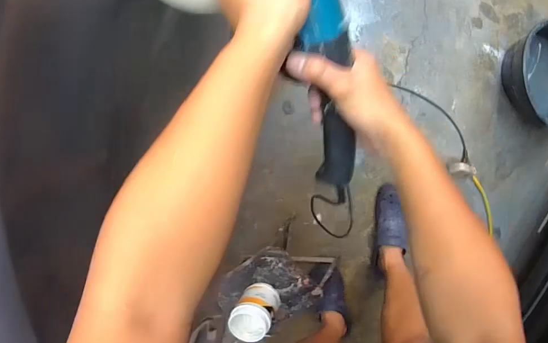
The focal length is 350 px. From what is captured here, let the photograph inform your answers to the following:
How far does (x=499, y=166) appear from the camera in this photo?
2.936 feet

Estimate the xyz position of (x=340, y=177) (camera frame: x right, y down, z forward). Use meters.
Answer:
(0.083, 0.007, 0.429)

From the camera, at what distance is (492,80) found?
0.853 metres

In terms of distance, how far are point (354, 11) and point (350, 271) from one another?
0.805 metres

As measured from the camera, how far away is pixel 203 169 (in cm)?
24.0

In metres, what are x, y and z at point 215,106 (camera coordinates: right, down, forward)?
(-0.042, -0.048, 0.248)

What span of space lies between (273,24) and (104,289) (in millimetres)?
236

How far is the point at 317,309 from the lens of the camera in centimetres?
109.2

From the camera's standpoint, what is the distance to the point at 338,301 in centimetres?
104.2

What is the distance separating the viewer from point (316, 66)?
0.319 metres

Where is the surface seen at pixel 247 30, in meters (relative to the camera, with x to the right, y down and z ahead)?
(-0.018, -0.113, 0.263)

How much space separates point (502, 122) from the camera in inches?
34.54

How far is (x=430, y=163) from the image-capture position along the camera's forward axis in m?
0.313

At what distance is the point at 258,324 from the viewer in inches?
30.75

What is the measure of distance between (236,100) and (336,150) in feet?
0.630
